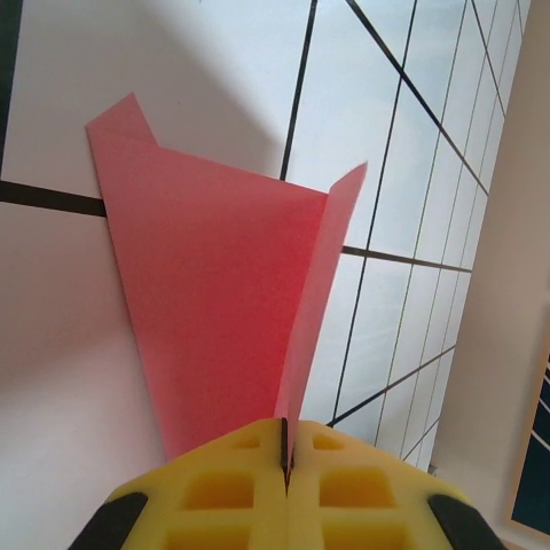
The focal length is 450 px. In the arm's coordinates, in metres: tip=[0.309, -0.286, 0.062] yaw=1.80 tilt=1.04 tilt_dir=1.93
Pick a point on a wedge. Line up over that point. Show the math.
Wedge: pixel (203, 298)
Where the gripper would land: (117, 372)
Error right in the picture: about 0.022 m
Error up in the picture: about 0.015 m
Picture right, in the arm's axes = (cos(yaw), sin(yaw)) = (cos(1.80), sin(1.80)) = (-0.227, 0.974)
Picture up, in the arm's axes = (-sin(yaw), cos(yaw)) = (-0.974, -0.227)
Move = error right * picture right + error up * picture up = 0.022 * (-0.227, 0.974) + 0.015 * (-0.974, -0.227) = (-0.020, 0.018) m
Target = tip + move = (0.309, -0.286) + (-0.020, 0.018) = (0.289, -0.268) m
Length of the move = sqrt((-0.020)^2 + 0.018^2) = 0.027 m
Lined up already (within 0.02 m)? 0.027 >= 0.02, so no
